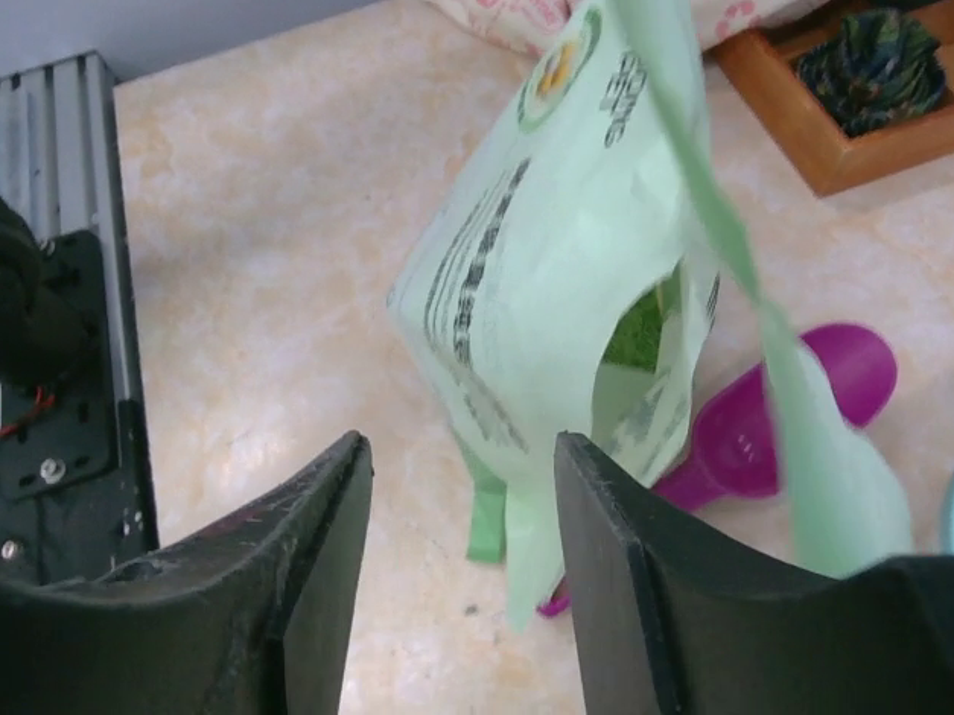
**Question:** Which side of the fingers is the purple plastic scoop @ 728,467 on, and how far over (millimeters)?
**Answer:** Something like 135 mm to the right.

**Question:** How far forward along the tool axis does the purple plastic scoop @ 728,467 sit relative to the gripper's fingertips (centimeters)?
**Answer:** About 10.0 cm along the axis.

